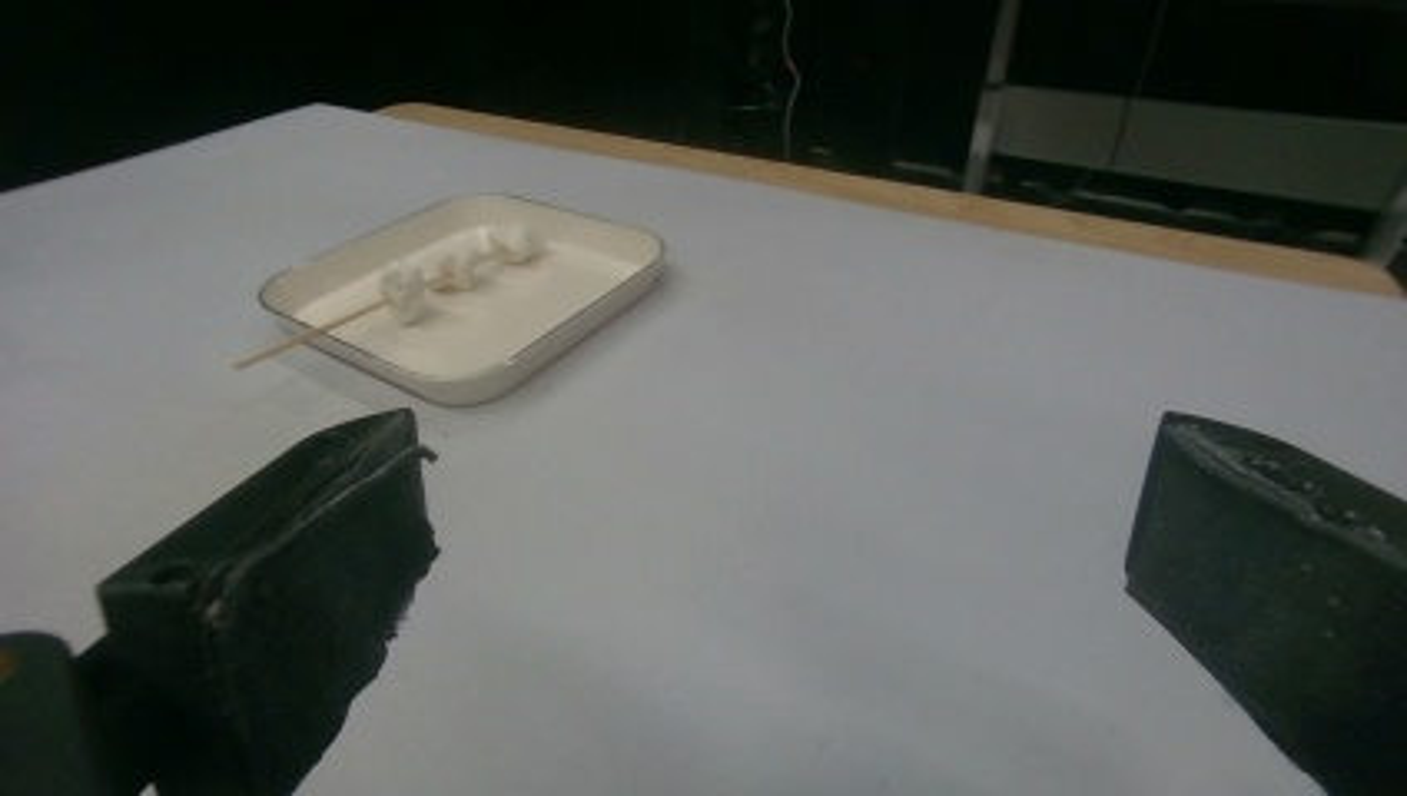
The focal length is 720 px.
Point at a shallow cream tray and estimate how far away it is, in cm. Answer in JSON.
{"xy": [496, 330], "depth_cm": 32.8}
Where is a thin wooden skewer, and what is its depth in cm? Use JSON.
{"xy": [436, 283], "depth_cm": 36.4}
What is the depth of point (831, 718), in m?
0.180
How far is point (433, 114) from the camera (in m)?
0.689
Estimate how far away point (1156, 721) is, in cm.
17.6
